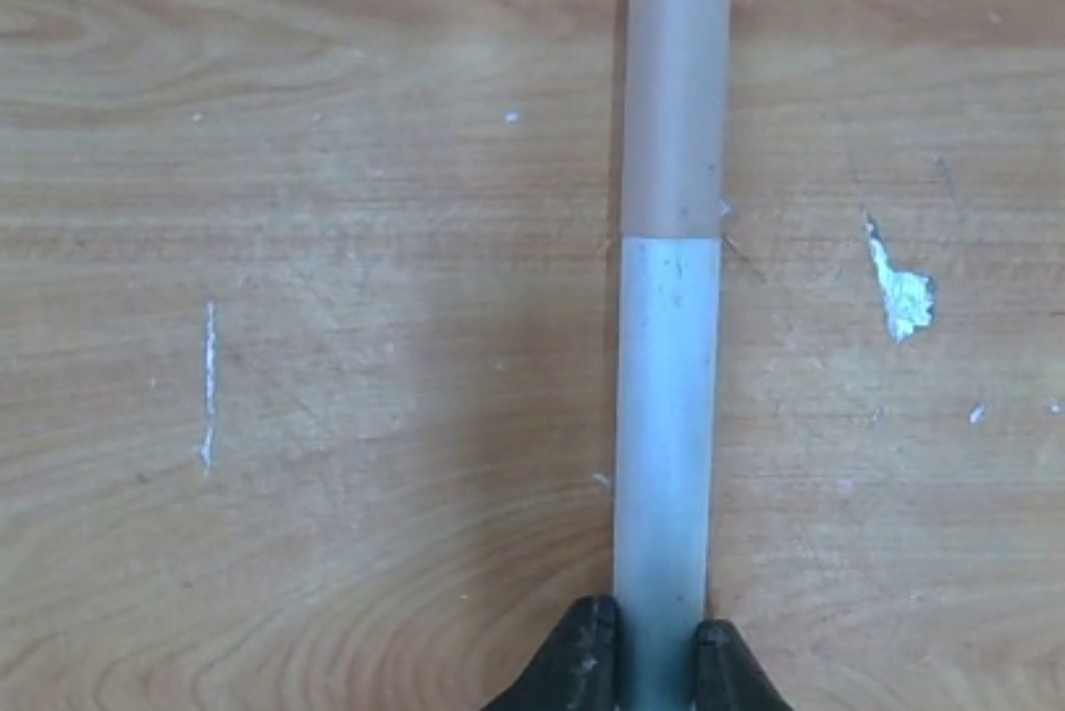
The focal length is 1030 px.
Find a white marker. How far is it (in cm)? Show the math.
Pixel: (678, 3)
Opposite edges: (620, 420), (712, 423)
Size in the image = √((712 − 620)² + (423 − 420)²) = 92 px
True size ≈ 1.2 cm
Distance = focal length × true size ÷ size in the image = 1030 × 1.2 ÷ 92 = 13.4 cm
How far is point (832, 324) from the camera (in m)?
0.141
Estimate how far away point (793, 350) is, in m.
0.141
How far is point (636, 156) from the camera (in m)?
0.130
